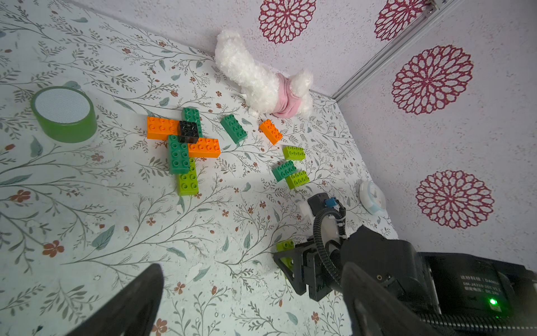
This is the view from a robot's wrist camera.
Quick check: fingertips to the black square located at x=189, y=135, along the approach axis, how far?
26.3cm.
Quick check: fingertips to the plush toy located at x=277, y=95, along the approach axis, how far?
44.3cm.
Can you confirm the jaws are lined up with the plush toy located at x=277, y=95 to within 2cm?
No.
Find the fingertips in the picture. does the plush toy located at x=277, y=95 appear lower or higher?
Higher.
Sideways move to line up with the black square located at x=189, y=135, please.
11.9cm to the left.
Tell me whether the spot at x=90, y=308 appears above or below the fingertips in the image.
Below.
